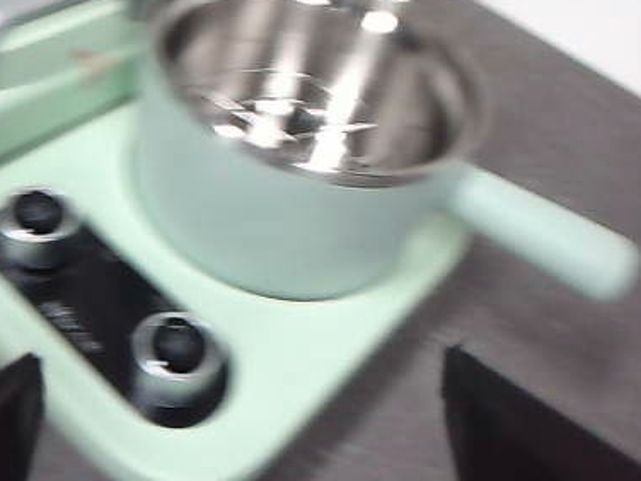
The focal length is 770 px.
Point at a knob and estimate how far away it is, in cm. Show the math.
Pixel: (33, 229)
Opposite edges: (17, 263), (51, 191)
Apparent size = √((51 - 17)² + (263 - 191)²) = 80 px
True size ≈ 3.5 cm
Distance = focal length × true size / apparent size = 770 × 3.5 / 80 = 33.7 cm
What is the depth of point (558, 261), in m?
0.34
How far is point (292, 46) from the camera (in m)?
0.40
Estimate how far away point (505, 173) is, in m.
0.55
